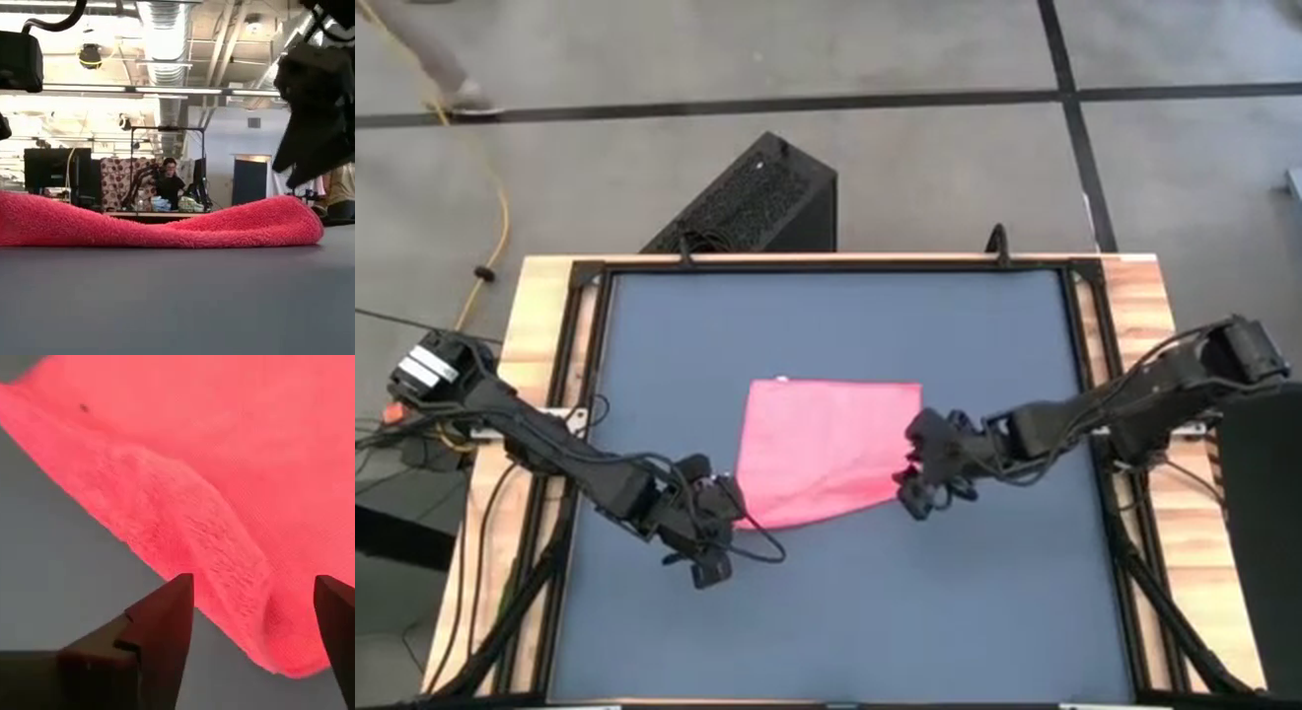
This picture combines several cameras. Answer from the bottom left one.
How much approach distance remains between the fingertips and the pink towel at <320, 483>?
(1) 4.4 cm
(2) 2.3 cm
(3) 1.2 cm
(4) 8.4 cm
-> 4
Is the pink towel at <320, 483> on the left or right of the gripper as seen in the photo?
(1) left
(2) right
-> 2
